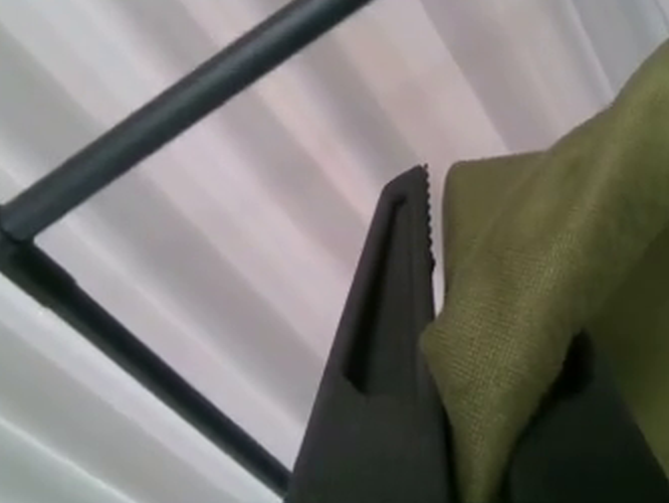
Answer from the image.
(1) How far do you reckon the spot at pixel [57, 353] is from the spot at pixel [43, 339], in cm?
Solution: 4 centimeters
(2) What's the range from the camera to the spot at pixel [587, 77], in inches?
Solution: 42 inches
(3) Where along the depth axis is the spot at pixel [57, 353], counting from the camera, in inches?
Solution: 49 inches
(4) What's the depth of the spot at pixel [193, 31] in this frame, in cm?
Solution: 96 centimeters
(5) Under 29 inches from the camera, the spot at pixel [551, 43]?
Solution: no
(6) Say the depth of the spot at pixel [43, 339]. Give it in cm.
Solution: 122 centimeters
